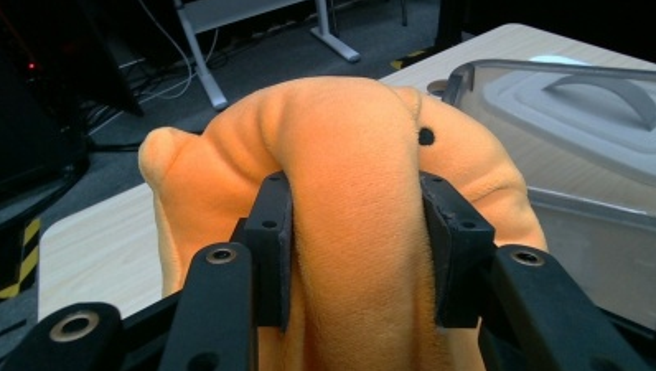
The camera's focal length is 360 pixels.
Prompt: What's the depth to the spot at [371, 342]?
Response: I'd say 8.0 cm.

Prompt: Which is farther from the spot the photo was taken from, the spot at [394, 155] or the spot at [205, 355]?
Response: It's the spot at [394, 155].

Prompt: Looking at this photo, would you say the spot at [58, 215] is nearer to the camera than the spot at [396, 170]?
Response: No.

